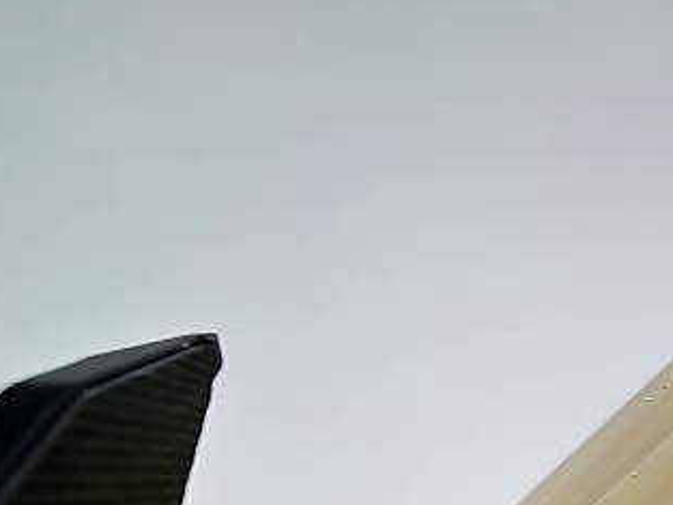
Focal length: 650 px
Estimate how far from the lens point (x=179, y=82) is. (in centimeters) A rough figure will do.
58

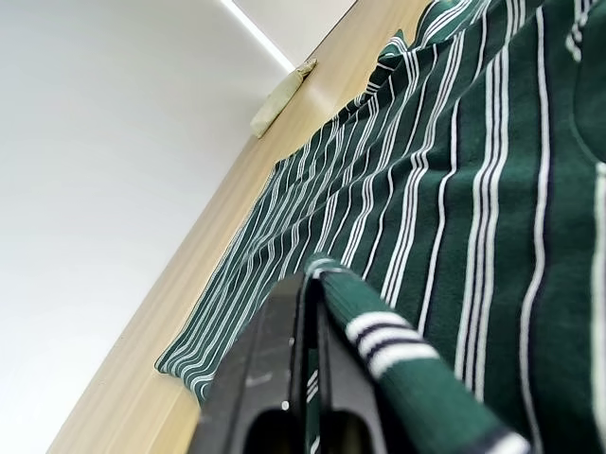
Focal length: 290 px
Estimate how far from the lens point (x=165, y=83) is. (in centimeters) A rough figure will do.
70

